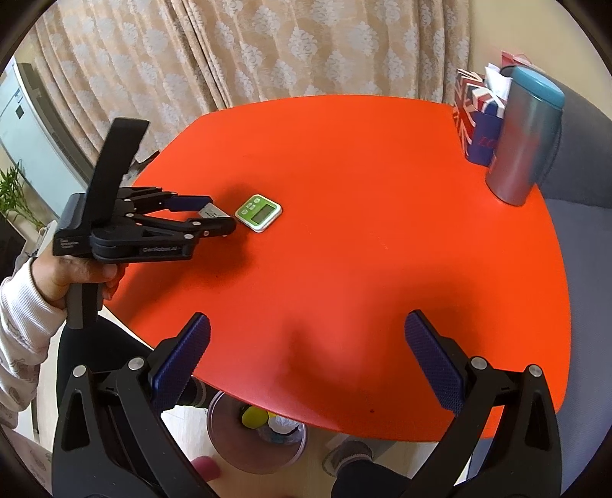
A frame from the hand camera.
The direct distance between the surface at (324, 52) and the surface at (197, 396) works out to 137.0 cm.
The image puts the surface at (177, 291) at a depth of 22.8 cm.
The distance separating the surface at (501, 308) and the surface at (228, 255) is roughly 27.4 cm.
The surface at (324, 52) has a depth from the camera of 81.9 cm.
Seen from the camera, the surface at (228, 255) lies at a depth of 24.0 cm.
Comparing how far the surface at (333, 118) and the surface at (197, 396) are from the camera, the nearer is the surface at (333, 118).
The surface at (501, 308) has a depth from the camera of 14.9 cm.
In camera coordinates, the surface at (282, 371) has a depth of 16.6 cm.
